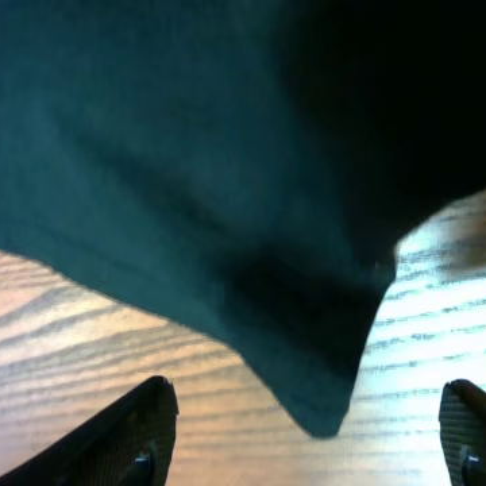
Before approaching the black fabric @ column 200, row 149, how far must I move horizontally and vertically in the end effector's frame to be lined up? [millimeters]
29 mm left, then 45 mm up
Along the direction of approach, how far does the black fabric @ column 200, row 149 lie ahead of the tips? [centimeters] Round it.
5 cm
